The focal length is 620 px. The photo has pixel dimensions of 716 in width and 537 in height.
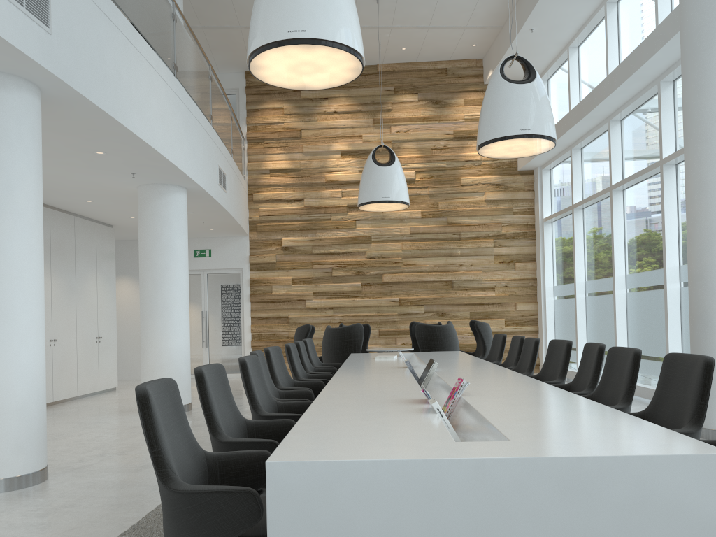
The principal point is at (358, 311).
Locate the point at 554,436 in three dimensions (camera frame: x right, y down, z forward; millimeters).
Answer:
(737, 468, 2320)

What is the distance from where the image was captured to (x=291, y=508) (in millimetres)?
2015

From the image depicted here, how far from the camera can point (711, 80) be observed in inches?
226

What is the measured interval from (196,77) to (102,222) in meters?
3.91

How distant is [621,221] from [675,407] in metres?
7.09

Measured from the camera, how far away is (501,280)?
1312 cm

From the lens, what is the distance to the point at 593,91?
30.6ft

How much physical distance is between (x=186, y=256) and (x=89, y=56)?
3.64 m

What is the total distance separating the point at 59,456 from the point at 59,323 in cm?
463

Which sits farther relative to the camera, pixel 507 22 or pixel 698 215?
pixel 507 22

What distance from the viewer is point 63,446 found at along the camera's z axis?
20.5 ft

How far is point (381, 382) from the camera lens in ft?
14.8

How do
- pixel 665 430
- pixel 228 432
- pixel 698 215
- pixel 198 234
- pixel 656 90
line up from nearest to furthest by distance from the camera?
1. pixel 665 430
2. pixel 228 432
3. pixel 698 215
4. pixel 656 90
5. pixel 198 234

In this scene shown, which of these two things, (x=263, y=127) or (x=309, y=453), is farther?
(x=263, y=127)

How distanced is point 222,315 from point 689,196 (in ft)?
32.7

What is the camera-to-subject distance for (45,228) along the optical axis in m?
9.49

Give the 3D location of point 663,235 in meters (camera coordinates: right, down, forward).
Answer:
(3.99, -0.99, 8.11)

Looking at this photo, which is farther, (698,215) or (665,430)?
(698,215)

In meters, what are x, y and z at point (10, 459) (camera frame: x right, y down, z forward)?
(-2.56, 1.09, 4.56)

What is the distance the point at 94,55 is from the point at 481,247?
30.4ft

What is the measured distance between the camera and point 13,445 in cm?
458

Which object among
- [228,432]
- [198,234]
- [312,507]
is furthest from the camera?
[198,234]

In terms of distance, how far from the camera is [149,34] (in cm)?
676
